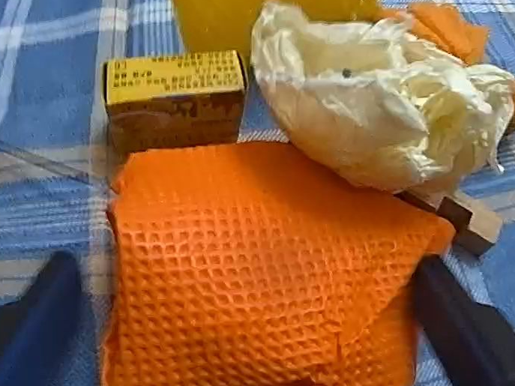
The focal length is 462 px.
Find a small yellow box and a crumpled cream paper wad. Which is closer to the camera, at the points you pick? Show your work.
Small yellow box: pixel (176, 98), depth ~ 12.8 cm
Crumpled cream paper wad: pixel (376, 101), depth ~ 9.3 cm
Comparison: 9.3 < 12.8
Closer: crumpled cream paper wad
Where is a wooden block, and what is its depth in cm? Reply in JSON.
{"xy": [469, 226], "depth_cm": 12.8}
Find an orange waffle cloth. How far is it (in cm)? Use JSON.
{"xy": [263, 296], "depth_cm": 9.0}
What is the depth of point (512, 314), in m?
0.121
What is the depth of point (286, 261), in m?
0.096
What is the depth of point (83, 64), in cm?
16.6
